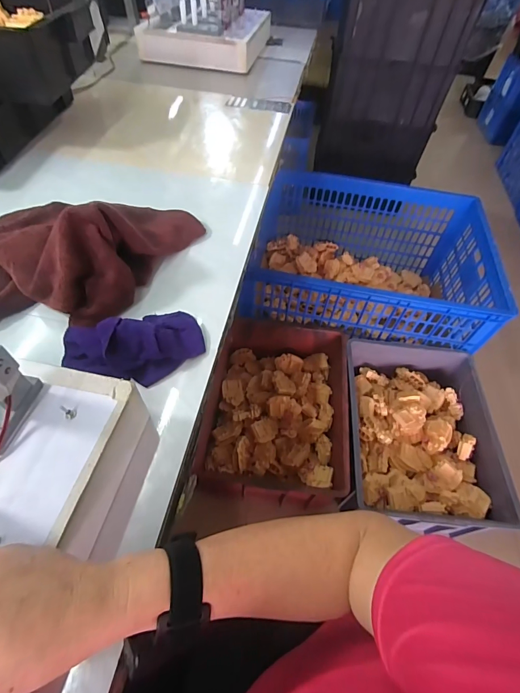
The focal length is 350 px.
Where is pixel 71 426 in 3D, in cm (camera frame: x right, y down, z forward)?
(-16.6, 7.1, 31.0)

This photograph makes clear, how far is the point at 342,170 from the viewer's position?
1.752 m

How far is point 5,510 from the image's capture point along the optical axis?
27.1 cm

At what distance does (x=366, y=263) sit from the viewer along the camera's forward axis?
1.531 meters

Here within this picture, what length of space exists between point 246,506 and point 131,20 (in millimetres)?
1552

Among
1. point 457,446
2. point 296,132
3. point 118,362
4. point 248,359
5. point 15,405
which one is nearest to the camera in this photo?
point 15,405

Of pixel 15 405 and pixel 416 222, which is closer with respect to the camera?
pixel 15 405

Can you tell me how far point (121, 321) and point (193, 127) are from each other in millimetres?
621

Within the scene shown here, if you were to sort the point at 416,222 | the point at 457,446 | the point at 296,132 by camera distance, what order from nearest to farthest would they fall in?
the point at 457,446
the point at 416,222
the point at 296,132

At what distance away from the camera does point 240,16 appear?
3.553ft

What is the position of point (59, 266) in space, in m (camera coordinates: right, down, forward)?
(-0.242, -0.097, 0.422)

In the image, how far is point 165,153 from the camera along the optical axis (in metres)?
0.745

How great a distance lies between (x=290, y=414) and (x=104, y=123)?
86.5 centimetres

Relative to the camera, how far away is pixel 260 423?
1.039 meters

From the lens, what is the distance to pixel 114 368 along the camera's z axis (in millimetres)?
394

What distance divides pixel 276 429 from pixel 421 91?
1.547 m

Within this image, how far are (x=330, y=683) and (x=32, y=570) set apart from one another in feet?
0.698

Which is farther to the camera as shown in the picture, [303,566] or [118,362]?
[118,362]

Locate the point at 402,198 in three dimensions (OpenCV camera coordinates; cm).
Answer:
(56.0, -58.4, 138.0)

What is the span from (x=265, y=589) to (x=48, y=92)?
2.619 feet

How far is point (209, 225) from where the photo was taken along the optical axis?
591 millimetres

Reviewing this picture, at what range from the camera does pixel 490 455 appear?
0.975m

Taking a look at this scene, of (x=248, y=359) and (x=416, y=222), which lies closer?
(x=248, y=359)
